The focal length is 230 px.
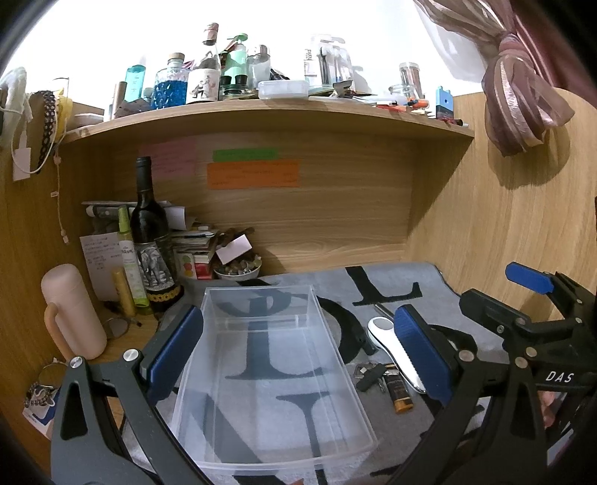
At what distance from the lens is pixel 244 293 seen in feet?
1.09

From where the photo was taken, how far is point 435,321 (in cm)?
34.9

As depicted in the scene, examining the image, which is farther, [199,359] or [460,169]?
[460,169]

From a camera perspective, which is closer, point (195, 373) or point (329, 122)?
point (195, 373)

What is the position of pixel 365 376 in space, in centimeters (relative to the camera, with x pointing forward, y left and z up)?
(24.9, -8.6, -17.3)

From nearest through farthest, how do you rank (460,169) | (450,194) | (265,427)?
(265,427) < (460,169) < (450,194)

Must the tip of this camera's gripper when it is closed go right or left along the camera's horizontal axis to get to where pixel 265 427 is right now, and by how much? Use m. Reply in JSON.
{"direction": "left", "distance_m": 0.036}

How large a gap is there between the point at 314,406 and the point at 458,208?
0.46 m

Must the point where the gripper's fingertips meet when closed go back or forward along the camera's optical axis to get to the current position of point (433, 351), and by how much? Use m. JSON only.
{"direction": "back", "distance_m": 0.065}

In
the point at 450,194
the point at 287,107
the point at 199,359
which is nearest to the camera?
the point at 199,359

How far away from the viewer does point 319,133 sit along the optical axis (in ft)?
1.58

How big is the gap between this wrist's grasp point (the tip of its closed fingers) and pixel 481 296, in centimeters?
11.5

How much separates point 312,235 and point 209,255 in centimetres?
25.3

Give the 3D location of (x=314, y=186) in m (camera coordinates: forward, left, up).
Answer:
(0.526, -0.038, 0.130)

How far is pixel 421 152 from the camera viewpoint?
501 mm

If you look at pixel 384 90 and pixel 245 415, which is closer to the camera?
pixel 245 415

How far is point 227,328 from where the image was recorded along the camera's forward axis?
0.34 m

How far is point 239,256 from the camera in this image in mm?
492

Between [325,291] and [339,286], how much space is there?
0.122ft

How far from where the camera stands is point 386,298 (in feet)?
1.42

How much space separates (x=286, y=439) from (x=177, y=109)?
41.5 centimetres

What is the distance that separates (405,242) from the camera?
62.0 centimetres

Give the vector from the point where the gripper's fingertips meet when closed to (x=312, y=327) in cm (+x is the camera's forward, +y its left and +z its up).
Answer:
(19.4, -2.2, -9.2)

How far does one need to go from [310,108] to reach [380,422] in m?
0.40

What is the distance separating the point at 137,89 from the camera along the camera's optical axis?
0.910ft

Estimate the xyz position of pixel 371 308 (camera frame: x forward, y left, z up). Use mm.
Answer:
(405, -137, -126)

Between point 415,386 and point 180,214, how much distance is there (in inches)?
18.00
